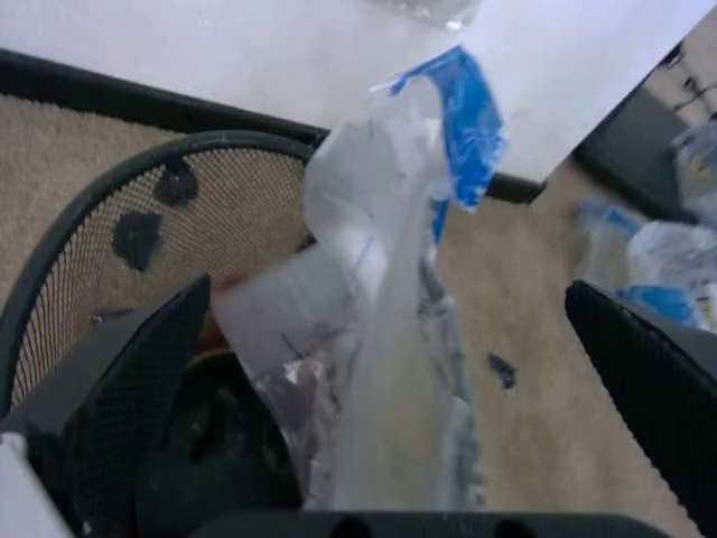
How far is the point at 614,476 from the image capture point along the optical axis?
61.3 cm

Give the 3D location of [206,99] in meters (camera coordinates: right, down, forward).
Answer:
(-0.202, -0.177, 0.491)

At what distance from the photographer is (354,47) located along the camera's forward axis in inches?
18.49

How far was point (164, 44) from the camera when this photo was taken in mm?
428

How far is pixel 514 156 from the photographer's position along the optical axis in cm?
68.4

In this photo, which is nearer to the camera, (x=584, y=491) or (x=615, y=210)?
(x=584, y=491)

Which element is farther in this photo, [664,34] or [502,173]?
[502,173]

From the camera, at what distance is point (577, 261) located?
0.799 metres

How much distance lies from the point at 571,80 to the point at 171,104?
59.2cm

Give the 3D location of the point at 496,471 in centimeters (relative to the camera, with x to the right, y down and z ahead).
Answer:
(20.6, 21.6, 53.0)

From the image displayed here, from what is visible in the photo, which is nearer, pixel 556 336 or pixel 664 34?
pixel 664 34

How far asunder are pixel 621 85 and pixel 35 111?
846mm

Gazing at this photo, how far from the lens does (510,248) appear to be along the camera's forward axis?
2.397 feet

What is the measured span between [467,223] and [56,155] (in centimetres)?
63.9

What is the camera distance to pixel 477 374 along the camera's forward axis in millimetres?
580

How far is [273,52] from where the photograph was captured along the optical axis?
45.8 centimetres

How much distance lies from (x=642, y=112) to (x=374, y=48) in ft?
3.400
